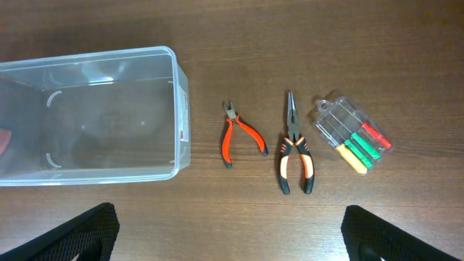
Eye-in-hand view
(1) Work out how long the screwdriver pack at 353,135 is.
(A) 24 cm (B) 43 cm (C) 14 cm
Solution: C
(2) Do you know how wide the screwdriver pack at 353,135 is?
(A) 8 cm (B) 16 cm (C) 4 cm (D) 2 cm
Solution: A
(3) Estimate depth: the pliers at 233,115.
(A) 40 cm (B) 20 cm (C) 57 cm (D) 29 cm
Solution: A
